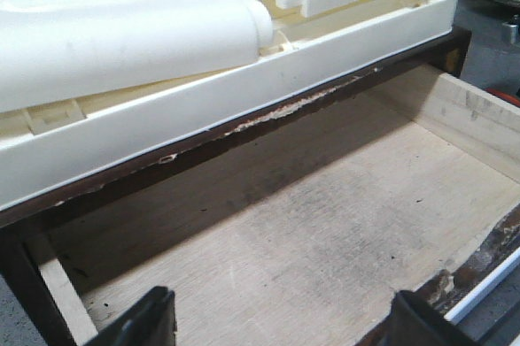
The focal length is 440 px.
In the wrist camera image, pointing straight at the white roll seen at <65, 49> requires the gripper to move up.
The gripper's remaining advance to be level with the white roll seen at <65, 49> is 8 centimeters.
To bring the tool in line with the white roll seen at <65, 49>, nudge it left.
Straight-line range from the fingertips to the drawer seen at <284, 242>: 17 centimeters.
